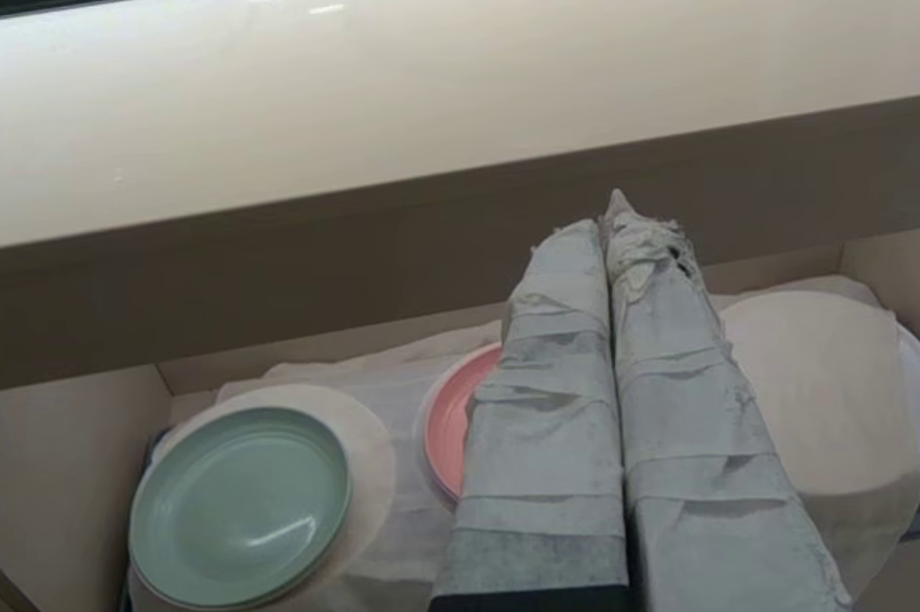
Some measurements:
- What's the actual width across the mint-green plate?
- 185mm
